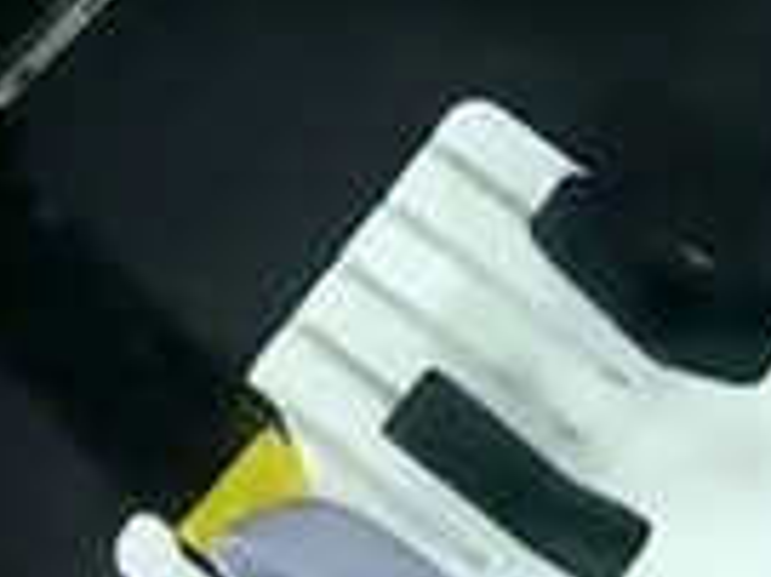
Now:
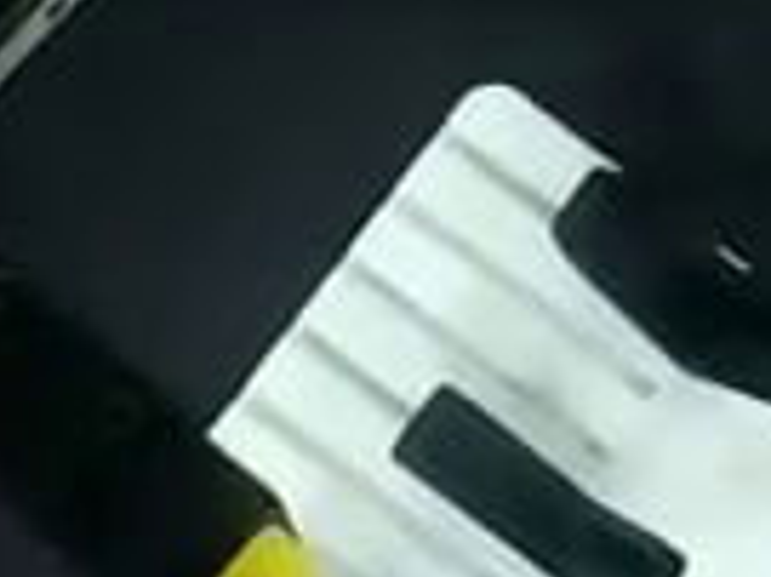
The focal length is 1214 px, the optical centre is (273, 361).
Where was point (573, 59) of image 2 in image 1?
[554, 75]
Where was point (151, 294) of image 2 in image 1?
[167, 277]
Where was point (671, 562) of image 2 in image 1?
[637, 529]
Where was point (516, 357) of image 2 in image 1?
[497, 346]
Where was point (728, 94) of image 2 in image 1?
[695, 108]
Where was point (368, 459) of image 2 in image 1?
[360, 439]
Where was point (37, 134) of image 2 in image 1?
[60, 140]
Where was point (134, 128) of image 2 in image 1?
[149, 136]
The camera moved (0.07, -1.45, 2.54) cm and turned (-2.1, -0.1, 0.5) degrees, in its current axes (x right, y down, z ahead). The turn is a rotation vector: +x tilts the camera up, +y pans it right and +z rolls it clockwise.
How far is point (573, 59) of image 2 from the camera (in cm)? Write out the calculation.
In image 1: (554, 75)
Lens distortion: too large to triangulate
Estimated depth: about 29.3 cm
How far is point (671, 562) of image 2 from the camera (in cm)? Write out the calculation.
In image 1: (637, 529)
Lens distortion: too large to triangulate
Estimated depth: about 23.9 cm
